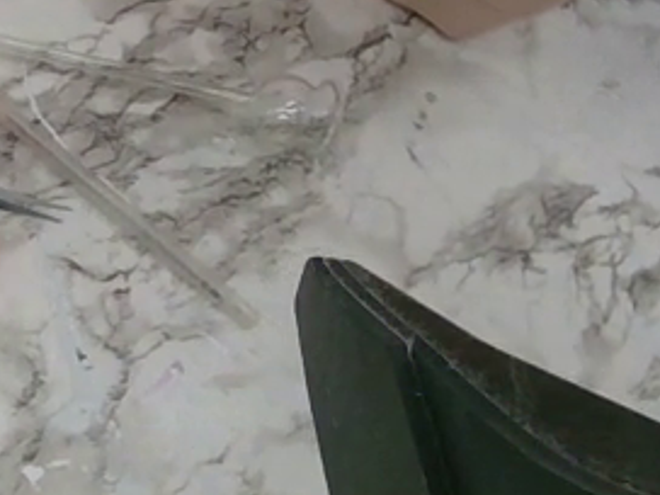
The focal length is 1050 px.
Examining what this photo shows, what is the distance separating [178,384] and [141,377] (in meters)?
0.01

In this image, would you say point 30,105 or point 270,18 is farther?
point 270,18

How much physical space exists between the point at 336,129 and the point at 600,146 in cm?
16.2

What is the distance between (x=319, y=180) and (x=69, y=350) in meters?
0.14

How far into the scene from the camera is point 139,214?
40.7cm

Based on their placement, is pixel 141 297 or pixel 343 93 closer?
pixel 141 297

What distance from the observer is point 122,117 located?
0.42 meters

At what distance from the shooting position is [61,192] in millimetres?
398

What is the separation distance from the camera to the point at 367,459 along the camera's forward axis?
127 mm

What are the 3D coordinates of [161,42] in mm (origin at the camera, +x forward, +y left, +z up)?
(444, 72, 88)

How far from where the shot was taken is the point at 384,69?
20.15 inches

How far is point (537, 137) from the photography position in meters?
0.56

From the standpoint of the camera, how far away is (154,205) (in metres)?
0.42

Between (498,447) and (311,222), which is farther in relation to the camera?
(311,222)

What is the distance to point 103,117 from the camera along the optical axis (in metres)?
0.42

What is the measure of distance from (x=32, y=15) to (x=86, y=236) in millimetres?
95

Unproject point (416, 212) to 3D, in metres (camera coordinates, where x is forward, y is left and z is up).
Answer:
(0.496, -0.036, 0.016)

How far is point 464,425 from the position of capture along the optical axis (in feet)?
0.33

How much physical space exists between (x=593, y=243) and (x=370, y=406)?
1.459ft

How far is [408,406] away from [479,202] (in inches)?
16.22

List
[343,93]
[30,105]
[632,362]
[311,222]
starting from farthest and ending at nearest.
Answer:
[632,362] > [343,93] > [311,222] > [30,105]

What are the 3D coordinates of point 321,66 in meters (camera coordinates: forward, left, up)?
(0.491, 0.005, 0.083)

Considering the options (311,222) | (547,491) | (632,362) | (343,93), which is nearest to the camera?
(547,491)
